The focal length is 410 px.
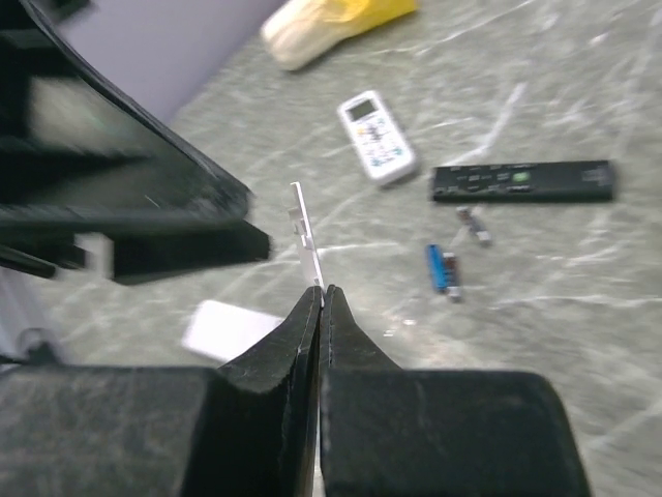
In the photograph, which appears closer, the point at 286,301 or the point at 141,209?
the point at 141,209

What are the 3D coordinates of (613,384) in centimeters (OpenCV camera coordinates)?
(18.8, 9.4, 27.4)

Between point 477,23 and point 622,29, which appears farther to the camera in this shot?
point 477,23

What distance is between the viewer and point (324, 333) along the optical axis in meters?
0.098

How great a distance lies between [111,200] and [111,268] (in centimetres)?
8.1

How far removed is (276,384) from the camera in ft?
0.197

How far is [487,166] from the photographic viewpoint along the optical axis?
378 mm

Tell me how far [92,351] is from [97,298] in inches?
2.80

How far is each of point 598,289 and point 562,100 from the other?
0.201 m

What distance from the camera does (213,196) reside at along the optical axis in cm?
12.9

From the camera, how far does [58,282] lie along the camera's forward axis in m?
0.552

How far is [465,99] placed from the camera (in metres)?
0.444

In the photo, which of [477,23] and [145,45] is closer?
[477,23]

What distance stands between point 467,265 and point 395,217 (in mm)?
87

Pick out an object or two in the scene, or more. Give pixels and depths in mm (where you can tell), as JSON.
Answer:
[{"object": "slim black remote", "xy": [522, 179], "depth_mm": 357}, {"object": "smaller white remote", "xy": [378, 136], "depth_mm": 434}, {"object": "thin white battery cover", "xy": [307, 233]}, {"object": "plain white slab", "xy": [230, 329], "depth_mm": 388}]

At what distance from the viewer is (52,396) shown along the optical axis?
0.033 metres

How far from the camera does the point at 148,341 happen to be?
442 millimetres

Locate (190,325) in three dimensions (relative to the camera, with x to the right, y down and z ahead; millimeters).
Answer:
(-157, 84, 431)
